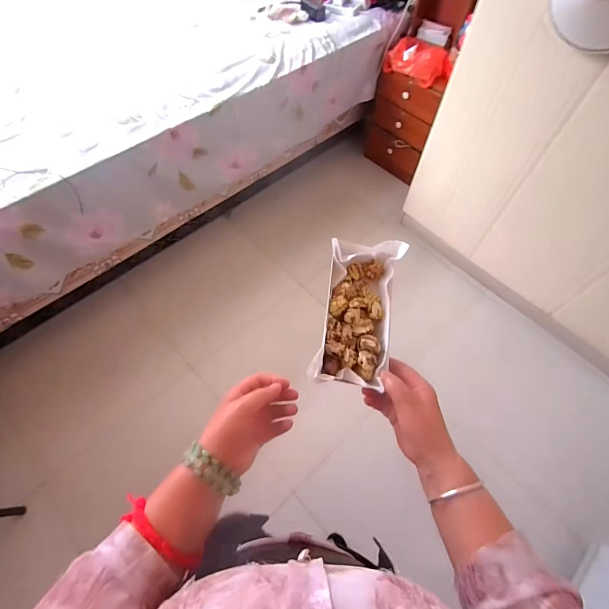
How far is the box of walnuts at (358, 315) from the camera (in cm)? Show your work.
Edge pixels: (392, 240), (365, 388)
True size: about 19.5 cm
Apparent size = sqrt((392 - 365)^2 + (388 - 240)^2) = 150 px
Focal length: about 350 px
Depth = focal length * true size / apparent size = 350 * 19.5 / 150 = 45.5 cm
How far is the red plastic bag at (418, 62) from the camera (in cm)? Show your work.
Edge pixels: (387, 51), (449, 77)
True size: about 28.7 cm
Apparent size = sqrt((449 - 387)^2 + (77 - 51)^2) = 67 px
Depth = focal length * true size / apparent size = 350 * 28.7 / 67 = 149.9 cm
